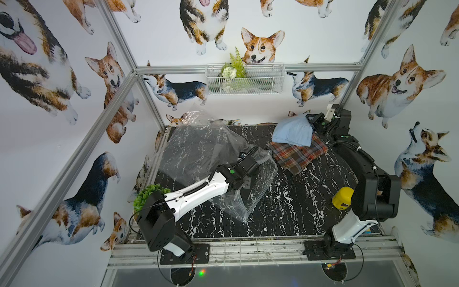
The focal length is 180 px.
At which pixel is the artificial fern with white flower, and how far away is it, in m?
(232, 72), 0.829 m
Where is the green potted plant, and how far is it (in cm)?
(156, 188), 75.9 cm
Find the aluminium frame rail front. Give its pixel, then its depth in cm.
(385, 250), 77.7 cm
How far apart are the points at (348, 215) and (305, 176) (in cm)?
40.4
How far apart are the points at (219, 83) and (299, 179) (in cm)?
66.3
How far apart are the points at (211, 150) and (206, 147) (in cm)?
4.5
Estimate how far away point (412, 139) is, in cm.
71.0
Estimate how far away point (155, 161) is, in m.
1.089
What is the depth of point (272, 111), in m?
1.206
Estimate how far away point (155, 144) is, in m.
1.177
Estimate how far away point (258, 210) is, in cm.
87.2
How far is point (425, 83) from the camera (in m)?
0.657
